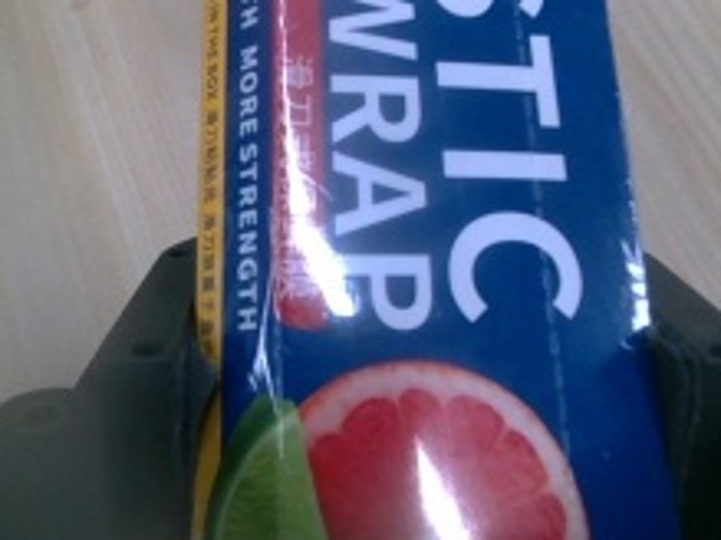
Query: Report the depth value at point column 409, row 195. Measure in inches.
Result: Close to 2.6 in.
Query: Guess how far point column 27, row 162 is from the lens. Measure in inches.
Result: I'd say 7.6 in.
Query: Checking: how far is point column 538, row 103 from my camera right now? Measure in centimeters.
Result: 7.0 cm or so.
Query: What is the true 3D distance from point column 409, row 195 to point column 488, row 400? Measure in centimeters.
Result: They're about 2.0 cm apart.
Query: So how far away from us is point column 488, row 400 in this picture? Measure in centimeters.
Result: Its depth is about 6.4 cm.
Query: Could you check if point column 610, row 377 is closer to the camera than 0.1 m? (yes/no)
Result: Yes.
